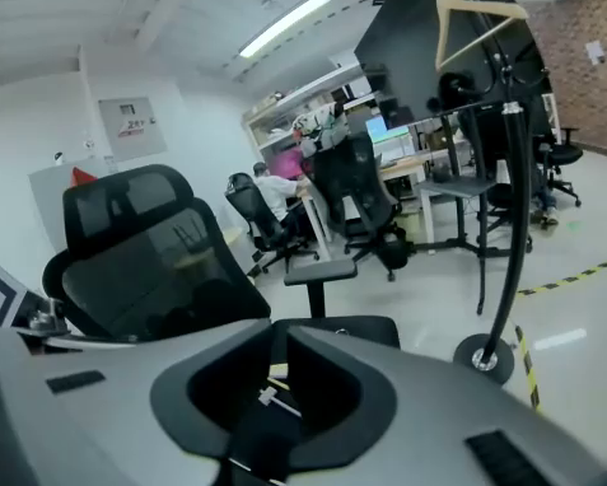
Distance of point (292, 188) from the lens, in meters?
1.900 m.
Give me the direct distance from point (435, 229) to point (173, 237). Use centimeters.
207.2 cm.
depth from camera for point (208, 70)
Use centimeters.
191.8 cm.
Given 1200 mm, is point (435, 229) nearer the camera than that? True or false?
False.
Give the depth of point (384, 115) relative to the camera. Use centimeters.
124.8 cm.
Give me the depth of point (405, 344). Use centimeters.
95.0 cm.
